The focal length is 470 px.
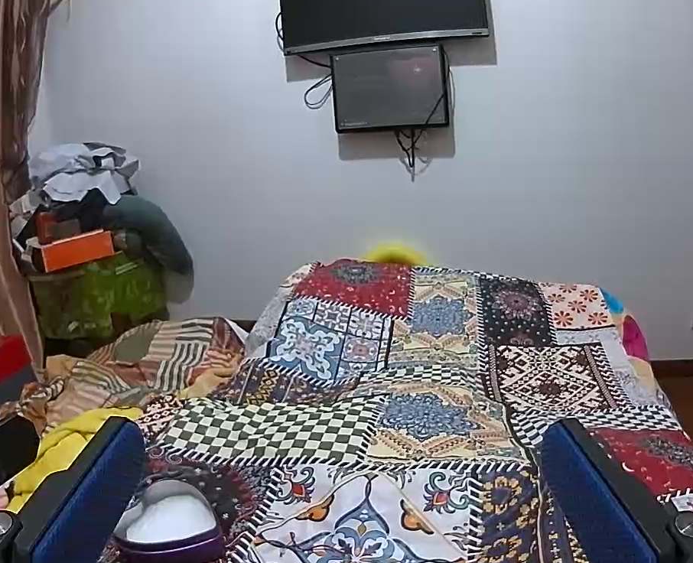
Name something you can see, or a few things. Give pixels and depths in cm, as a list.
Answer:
- box (170, 524): 36.8 cm

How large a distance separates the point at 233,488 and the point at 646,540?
46.0 cm

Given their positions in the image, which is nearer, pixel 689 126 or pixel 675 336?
pixel 689 126

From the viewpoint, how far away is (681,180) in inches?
54.39

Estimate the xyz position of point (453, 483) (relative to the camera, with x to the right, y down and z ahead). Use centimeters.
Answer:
(10.3, 19.2, 41.3)

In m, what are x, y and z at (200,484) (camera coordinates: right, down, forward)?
(-0.156, 0.217, 0.456)

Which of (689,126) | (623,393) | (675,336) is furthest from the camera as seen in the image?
(675,336)

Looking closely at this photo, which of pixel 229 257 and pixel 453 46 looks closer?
pixel 453 46

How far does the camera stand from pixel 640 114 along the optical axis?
1.364 metres

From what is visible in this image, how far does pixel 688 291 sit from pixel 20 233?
8.909 ft

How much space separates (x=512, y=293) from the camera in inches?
37.16

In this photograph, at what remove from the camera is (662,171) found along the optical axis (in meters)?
1.396

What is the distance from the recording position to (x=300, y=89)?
1.656 metres

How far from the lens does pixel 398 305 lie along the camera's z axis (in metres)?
0.962

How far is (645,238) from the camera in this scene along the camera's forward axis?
1480 mm

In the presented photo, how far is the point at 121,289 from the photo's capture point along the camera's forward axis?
1698mm

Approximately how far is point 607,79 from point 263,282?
1.548 meters

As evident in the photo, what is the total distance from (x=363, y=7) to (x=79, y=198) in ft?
4.131
